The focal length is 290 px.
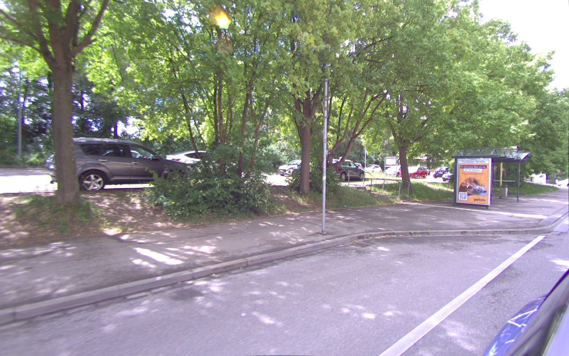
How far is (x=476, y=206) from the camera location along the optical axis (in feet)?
42.0

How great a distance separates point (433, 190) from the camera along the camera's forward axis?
2009 cm

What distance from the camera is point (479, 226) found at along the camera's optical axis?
8390 millimetres

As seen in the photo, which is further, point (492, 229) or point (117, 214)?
point (492, 229)

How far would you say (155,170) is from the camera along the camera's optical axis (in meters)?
10.5

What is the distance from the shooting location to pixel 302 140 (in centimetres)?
1221

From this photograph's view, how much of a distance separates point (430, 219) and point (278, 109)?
591 centimetres

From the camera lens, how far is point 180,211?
316 inches

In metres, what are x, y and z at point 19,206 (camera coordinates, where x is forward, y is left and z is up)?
(6.45, 5.73, -0.67)

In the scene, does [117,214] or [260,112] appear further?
[260,112]

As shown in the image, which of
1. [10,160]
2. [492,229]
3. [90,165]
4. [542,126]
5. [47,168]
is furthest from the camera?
[542,126]

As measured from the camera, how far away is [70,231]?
608cm

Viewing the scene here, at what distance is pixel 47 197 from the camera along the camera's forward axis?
23.2 feet

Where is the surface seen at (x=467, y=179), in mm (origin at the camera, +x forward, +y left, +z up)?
(13443, -8526, -232)

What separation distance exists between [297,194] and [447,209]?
5946 mm

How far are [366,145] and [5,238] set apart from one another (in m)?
21.0

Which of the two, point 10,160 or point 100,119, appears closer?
point 10,160

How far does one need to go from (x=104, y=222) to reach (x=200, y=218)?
89.0 inches

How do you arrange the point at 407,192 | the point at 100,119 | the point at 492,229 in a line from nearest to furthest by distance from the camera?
the point at 492,229 → the point at 407,192 → the point at 100,119

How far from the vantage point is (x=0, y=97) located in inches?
791

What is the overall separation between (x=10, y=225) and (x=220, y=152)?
14.8ft

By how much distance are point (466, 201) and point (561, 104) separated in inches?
625

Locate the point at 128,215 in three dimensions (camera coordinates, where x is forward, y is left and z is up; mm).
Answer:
(7442, 3840, -999)
